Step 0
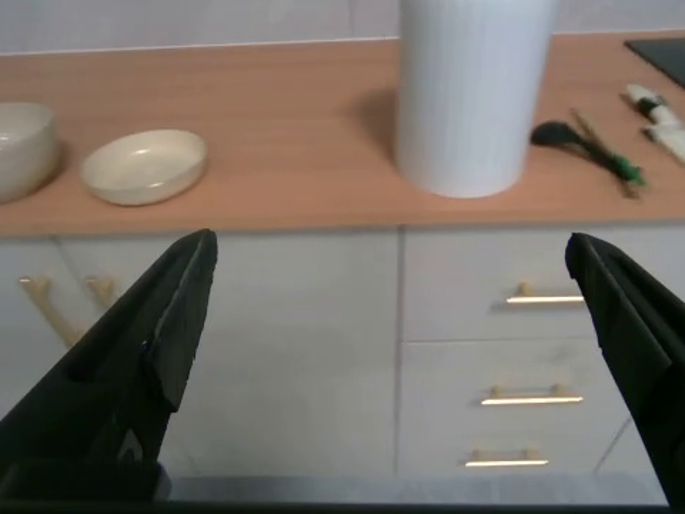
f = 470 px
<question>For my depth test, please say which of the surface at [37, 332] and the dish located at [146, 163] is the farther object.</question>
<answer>The surface at [37, 332]</answer>
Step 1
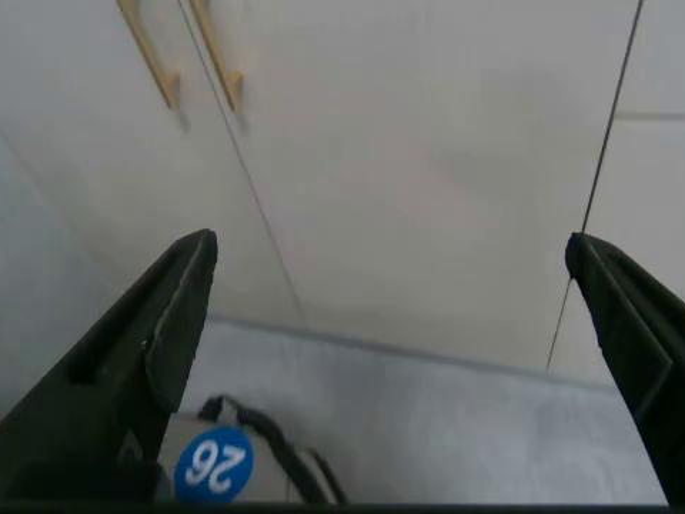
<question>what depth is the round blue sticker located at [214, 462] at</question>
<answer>23.0 in</answer>
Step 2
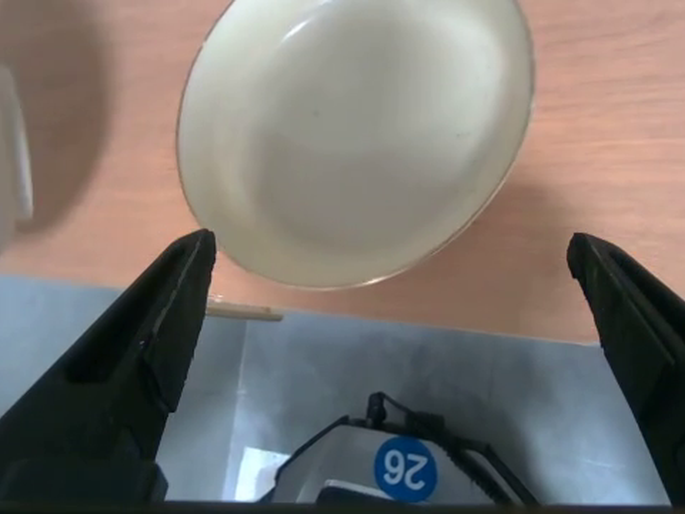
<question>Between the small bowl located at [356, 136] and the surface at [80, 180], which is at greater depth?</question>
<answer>The surface at [80, 180]</answer>
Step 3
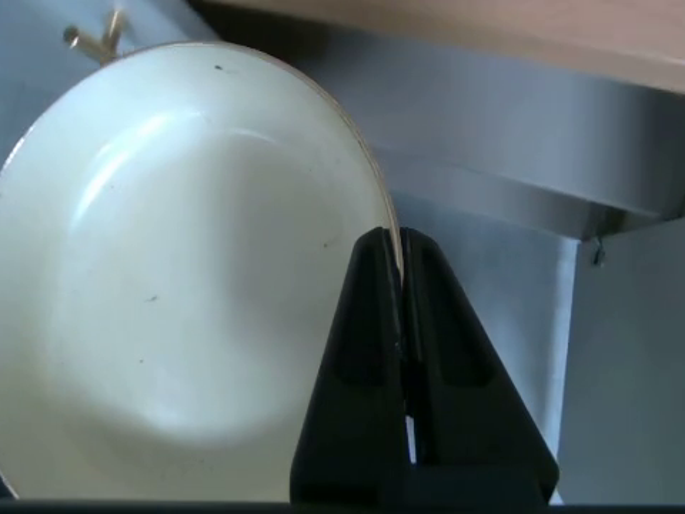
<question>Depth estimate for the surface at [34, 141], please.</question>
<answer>6.4 in</answer>
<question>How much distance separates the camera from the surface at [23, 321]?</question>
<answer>6.7 in</answer>
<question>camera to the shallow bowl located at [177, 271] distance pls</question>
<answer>6.9 in</answer>
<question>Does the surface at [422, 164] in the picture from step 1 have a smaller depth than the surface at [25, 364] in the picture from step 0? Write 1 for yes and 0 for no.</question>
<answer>1</answer>
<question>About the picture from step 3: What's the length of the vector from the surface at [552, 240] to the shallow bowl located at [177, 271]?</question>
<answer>32.0 in</answer>
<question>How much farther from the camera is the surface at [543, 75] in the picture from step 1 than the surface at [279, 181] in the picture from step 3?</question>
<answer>8.6 in</answer>
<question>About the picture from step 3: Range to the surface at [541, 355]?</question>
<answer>34.1 in</answer>
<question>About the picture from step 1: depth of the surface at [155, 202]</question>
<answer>28.6 in</answer>
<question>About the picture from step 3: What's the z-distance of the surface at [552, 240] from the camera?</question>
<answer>33.4 in</answer>
